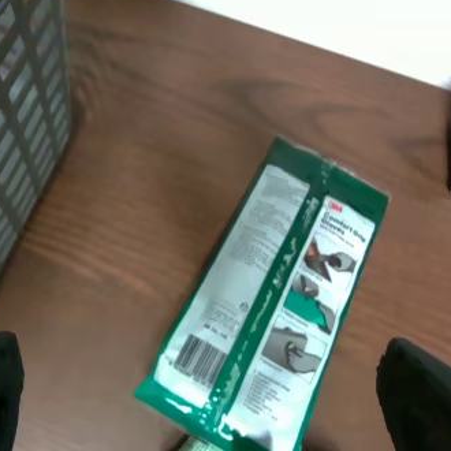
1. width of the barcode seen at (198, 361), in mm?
~36 millimeters
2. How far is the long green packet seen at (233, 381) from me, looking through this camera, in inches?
~14.2 inches
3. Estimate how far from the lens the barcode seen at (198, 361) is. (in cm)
~36.3 centimeters
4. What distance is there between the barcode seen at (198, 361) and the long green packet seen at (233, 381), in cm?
~3.2 centimeters
